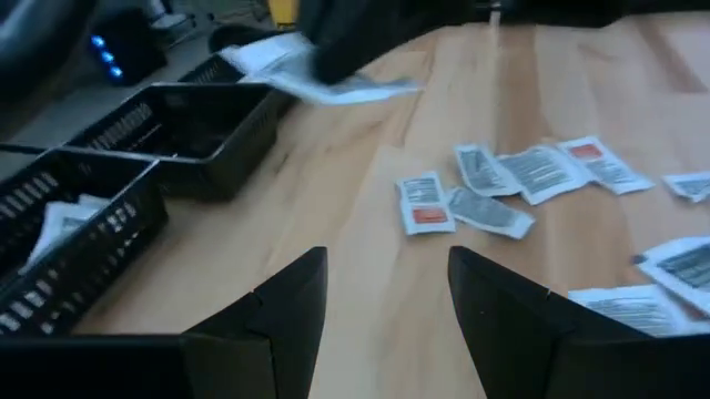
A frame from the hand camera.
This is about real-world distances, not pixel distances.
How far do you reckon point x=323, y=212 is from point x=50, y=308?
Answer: 0.172 metres
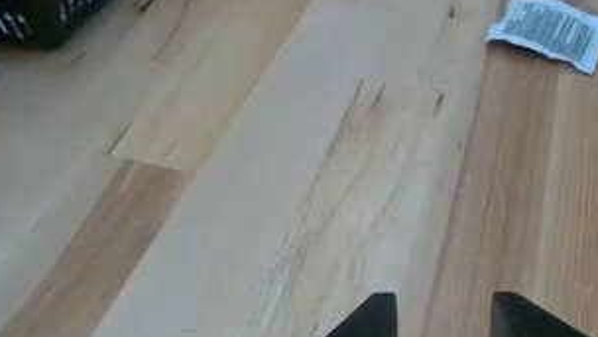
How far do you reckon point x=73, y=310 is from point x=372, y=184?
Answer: 0.114 metres
